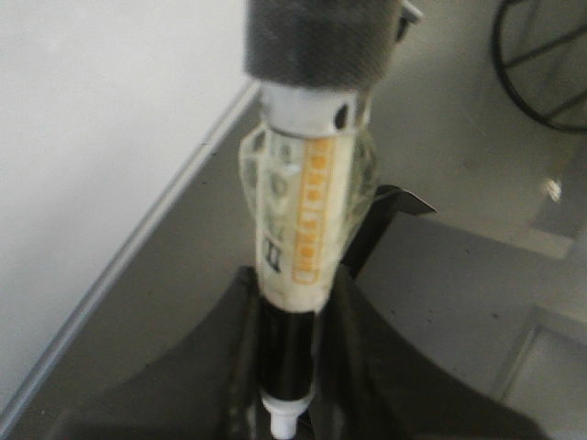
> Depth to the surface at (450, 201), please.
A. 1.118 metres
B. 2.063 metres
A
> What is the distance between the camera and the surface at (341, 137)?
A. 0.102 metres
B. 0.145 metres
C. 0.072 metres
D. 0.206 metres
C
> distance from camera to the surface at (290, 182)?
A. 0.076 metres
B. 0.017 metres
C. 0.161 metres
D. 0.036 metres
A
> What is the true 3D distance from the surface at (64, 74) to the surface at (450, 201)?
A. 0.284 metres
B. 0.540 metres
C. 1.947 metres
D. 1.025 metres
D
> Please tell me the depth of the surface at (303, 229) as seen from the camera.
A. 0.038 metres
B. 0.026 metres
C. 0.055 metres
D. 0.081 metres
D
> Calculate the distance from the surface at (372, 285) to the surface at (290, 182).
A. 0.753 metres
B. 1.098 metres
A
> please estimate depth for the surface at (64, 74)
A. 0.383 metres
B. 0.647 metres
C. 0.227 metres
C
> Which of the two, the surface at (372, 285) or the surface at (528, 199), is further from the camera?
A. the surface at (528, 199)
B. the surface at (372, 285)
A
